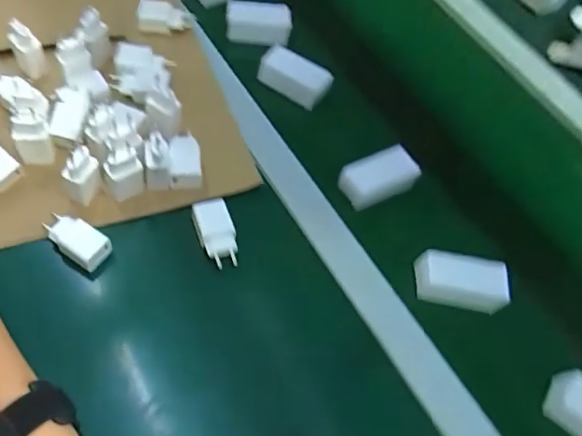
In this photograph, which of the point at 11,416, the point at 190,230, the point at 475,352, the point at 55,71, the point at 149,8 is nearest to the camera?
the point at 11,416

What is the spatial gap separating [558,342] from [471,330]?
0.114 m

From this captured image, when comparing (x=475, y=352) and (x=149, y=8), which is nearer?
(x=149, y=8)

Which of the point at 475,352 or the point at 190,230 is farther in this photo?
the point at 475,352

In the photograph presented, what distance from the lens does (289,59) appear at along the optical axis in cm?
72.4

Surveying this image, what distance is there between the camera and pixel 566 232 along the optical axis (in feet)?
2.732

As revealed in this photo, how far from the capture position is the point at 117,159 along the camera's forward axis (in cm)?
52.8

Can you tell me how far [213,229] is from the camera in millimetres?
550

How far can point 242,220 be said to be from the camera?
0.571m

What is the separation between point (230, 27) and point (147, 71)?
0.179 metres

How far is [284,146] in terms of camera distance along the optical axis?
0.679m

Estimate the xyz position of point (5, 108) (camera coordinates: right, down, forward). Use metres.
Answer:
(-0.369, -0.142, 0.592)

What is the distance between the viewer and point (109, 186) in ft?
1.871

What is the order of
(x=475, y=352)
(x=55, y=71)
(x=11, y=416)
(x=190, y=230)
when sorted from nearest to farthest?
1. (x=11, y=416)
2. (x=190, y=230)
3. (x=55, y=71)
4. (x=475, y=352)

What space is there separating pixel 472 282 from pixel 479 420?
0.153 m

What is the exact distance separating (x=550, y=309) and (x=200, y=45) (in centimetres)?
65.2

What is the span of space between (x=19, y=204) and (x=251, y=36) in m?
0.426

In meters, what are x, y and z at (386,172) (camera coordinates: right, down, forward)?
(0.110, -0.051, 0.660)

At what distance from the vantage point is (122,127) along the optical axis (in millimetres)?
549

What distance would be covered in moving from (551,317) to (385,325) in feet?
1.164

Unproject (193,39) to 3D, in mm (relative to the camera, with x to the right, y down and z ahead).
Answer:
(-146, -248, 718)

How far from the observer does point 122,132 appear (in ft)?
1.808
